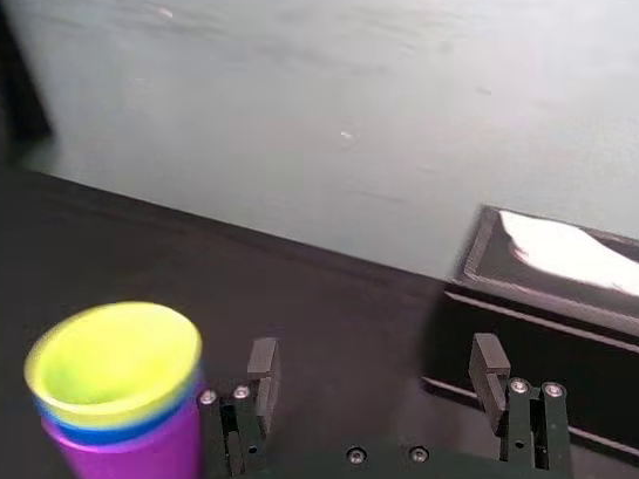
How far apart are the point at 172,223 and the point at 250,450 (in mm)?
409

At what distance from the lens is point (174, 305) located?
0.391m

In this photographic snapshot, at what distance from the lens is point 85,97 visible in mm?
915

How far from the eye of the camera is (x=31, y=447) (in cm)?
27.0

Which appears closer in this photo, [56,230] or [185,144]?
[56,230]

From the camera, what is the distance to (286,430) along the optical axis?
28.6 cm

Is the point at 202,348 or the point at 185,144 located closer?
the point at 202,348

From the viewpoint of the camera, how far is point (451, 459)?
0.116m

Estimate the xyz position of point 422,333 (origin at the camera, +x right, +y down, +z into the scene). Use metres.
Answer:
(0.085, 0.077, 0.373)

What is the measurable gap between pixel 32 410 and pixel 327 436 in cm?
18.5

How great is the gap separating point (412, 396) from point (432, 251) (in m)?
0.434

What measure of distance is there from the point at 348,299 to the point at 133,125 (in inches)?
26.25

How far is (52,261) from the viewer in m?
0.441

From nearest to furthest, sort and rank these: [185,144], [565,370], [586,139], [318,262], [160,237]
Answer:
1. [565,370]
2. [318,262]
3. [160,237]
4. [586,139]
5. [185,144]

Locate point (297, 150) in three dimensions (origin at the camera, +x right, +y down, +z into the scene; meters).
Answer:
(-0.035, -0.143, 0.754)

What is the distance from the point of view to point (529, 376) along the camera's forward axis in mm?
273

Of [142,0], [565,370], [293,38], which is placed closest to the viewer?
[565,370]

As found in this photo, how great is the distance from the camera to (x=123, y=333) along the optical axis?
22.5 cm

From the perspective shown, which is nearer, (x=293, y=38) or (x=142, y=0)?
(x=293, y=38)

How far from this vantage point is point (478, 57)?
1.897 ft

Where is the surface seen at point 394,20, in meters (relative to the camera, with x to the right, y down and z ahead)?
(0.099, -0.287, 0.606)

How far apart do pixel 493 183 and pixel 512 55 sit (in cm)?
16.7

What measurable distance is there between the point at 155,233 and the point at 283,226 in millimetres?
355
